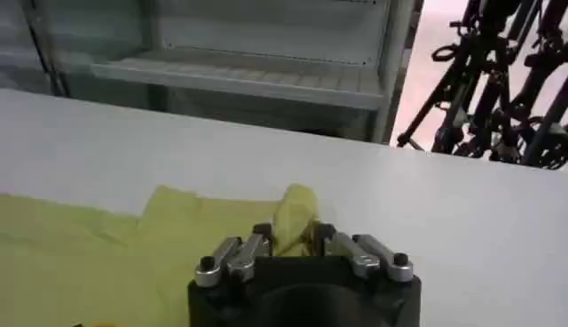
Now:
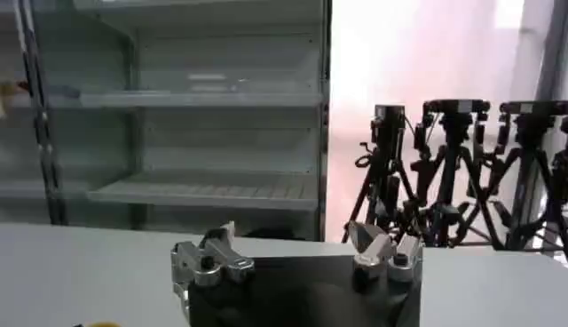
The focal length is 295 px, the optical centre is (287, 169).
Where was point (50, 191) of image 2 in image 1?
[45, 60]
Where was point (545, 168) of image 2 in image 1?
out of view
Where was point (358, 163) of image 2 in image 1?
[437, 55]
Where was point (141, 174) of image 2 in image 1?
[158, 51]
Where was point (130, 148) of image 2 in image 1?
[143, 17]
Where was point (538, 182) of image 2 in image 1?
out of view
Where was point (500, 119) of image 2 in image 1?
out of view
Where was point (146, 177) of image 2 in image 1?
[164, 55]
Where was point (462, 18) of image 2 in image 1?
out of view
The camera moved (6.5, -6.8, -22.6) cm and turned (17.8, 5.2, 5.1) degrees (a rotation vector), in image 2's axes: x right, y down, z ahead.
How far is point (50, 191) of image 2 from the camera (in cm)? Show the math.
Match in image 1: (45, 60)
Lens distortion: small
Without the rotation = (45, 60) rotated by (-17.8, -5.2, -5.1) degrees = (7, 175)
Parallax in x = 7 - 50 = -43 px
Pixels from centre = 7 - 287 = -280 px
Depth = (focal length · move right - pixels from centre · move ahead) / parallax = (295 · 6.5 - (-280) · (-22.6)) / (-43) = (1917.5 - 6328) / (-43) = -4410.5 / (-43) = 102.6 cm
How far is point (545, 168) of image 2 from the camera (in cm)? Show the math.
Match in image 1: out of view, so can't triangulate
Depth ≈ 107.8 cm
